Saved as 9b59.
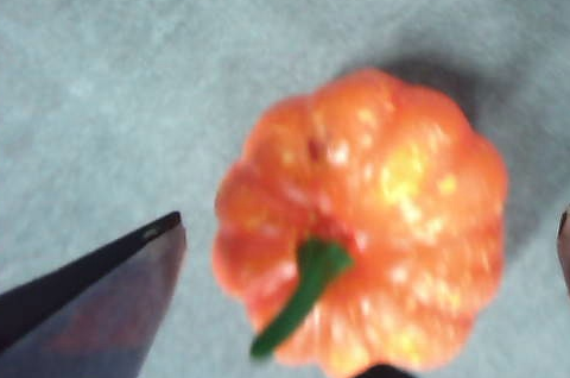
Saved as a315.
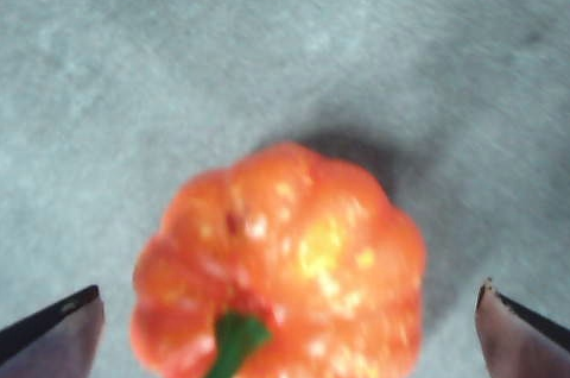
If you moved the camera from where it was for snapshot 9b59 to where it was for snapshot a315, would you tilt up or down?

up

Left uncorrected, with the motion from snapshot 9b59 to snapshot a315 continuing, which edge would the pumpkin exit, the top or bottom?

bottom

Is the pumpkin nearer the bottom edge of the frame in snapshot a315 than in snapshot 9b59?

yes

